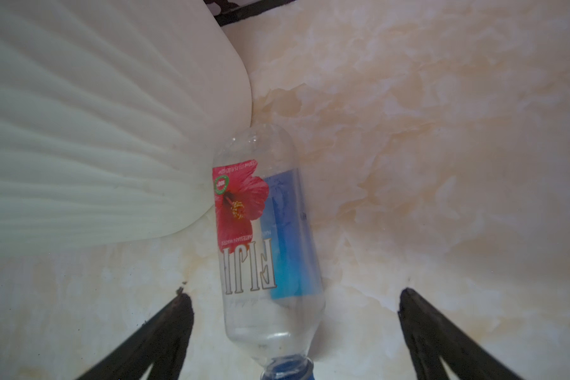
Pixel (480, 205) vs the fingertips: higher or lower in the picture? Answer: Higher.
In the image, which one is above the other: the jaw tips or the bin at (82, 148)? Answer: The bin at (82, 148).
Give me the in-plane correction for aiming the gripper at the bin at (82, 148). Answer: 3.5 in left and 2.3 in up.
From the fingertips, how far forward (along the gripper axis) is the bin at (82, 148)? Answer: 1.0 in.
